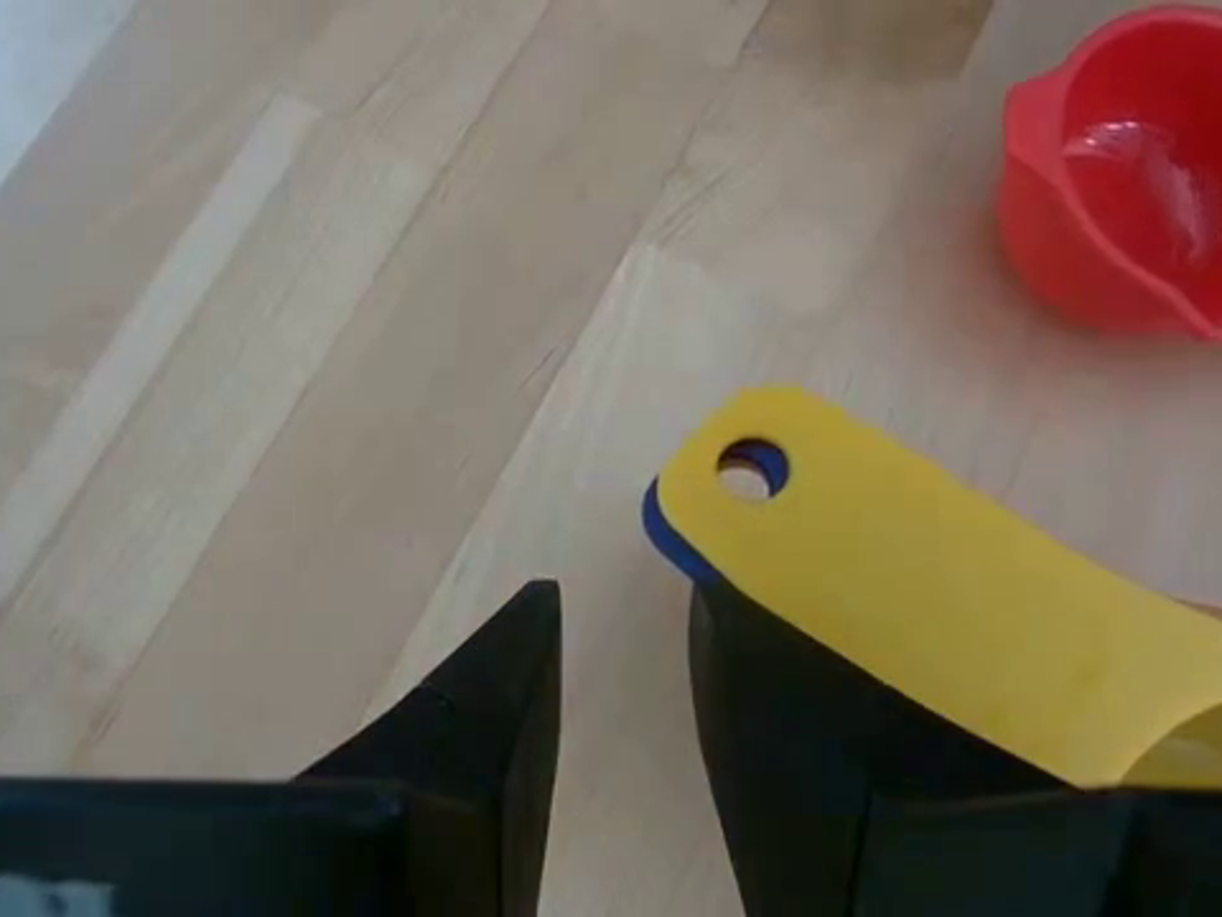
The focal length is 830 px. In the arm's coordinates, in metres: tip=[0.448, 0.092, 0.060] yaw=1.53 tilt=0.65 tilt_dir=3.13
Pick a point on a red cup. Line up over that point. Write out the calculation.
Red cup: pixel (1174, 207)
Spot straight below the gripper: (602, 648)
Offset right in the picture ≈ 0.122 m
Offset up in the picture ≈ 0.089 m
Picture right, in the arm's axes = (cos(yaw), sin(yaw)) = (cos(1.53), sin(1.53)) = (0.041, 0.999)
Picture up, in the arm's axes = (-sin(yaw), cos(yaw)) = (-0.999, 0.041)
Move = offset right × picture right + offset up × picture up = 0.122 × (0.041, 0.999) + 0.089 × (-0.999, 0.041) = (-0.084, 0.126) m
Target = tip + move = (0.448, 0.092) + (-0.084, 0.126) = (0.364, 0.218) m
Length of the move = √((-0.084)² + 0.126²) = 0.151 m
Lined up to begin with (within 0.02 m)? 0.151 ≥ 0.02, so no
